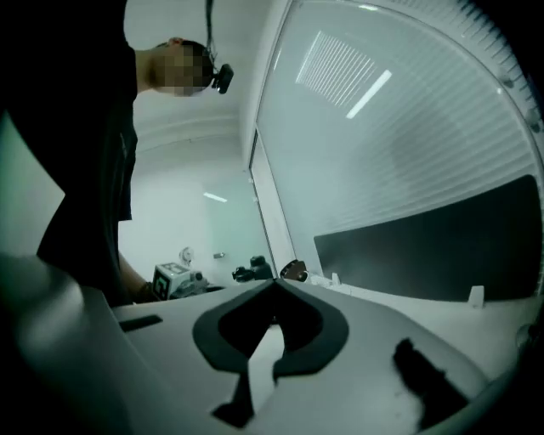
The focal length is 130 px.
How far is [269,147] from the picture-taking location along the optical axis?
1192 millimetres

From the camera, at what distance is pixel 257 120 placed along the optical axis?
1.39m

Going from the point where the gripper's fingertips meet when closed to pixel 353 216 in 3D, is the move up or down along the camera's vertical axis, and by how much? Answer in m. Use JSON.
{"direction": "up", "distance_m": 0.059}

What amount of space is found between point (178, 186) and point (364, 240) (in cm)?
293.8

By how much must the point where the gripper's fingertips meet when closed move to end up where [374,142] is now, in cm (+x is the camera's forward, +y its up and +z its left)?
(20.5, 29.5, -33.2)

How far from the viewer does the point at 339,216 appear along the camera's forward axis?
546 mm

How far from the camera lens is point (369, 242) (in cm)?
37.2

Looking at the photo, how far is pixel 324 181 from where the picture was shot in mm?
594

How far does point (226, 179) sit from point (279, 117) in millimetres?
1798

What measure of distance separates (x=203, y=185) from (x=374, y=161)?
2616 millimetres

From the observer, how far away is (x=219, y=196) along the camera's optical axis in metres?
2.28

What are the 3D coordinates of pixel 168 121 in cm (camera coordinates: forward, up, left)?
(201.7, 218.5, 237.3)

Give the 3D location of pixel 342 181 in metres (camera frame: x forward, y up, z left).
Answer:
(0.483, 0.151, -0.291)

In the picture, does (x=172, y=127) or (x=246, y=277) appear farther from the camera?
(x=172, y=127)

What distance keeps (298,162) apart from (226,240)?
5.995ft

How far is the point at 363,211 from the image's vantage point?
423 mm

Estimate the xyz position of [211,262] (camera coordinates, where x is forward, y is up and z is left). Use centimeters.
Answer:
(199.9, -75.9, 105.3)

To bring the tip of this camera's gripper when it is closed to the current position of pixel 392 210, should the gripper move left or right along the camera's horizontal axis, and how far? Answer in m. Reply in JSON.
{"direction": "right", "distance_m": 0.381}

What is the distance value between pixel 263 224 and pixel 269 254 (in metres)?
0.54

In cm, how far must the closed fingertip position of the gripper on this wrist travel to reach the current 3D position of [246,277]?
47.6

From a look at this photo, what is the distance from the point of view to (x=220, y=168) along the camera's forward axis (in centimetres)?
242.4

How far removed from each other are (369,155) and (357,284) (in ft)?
1.64

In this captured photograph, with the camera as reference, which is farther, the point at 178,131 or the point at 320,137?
the point at 178,131

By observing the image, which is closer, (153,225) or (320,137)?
(320,137)

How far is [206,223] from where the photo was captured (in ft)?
7.00

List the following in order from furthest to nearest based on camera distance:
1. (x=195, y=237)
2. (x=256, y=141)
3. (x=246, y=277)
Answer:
(x=195, y=237) > (x=256, y=141) > (x=246, y=277)

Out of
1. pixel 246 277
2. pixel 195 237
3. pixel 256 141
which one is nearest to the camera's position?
pixel 246 277
